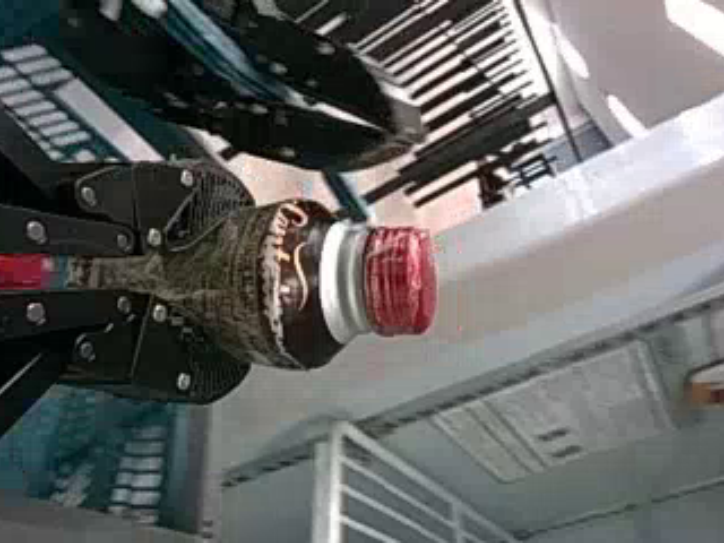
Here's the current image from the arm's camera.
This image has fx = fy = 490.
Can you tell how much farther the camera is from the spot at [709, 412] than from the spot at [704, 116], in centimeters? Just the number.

11.9

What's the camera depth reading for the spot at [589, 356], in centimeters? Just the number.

27.8

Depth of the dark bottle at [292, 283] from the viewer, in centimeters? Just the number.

13.7

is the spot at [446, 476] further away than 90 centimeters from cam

no

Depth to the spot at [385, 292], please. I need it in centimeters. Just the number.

13.7

